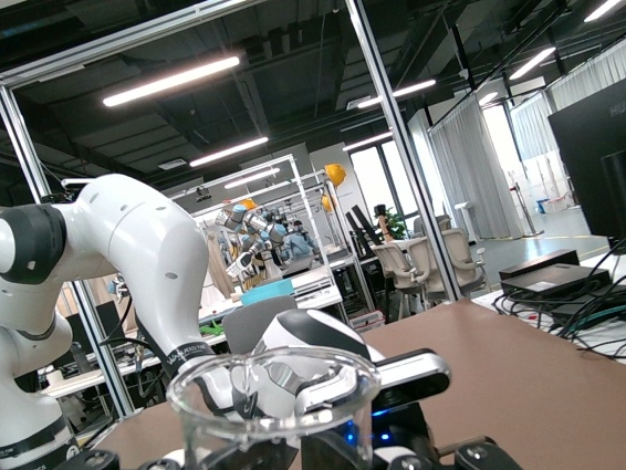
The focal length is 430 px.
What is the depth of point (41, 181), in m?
1.362
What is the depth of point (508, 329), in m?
1.002
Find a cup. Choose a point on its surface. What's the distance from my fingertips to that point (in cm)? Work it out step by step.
Where the fingertips would meet: at (296, 422), depth ≈ 16.4 cm
Cup: at (275, 420), depth ≈ 9.9 cm
Forward = object depth - fingertip depth = 9.9 - 16.4 = -6.5 cm
Right of the fingertips ≈ 0.0 cm
Down from the fingertips ≈ -2.4 cm
Distance = √(forward² + right² + down²) = √((-6.5)² + 0.0² + (-2.4)²) = 6.9 cm
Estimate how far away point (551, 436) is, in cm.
56.6
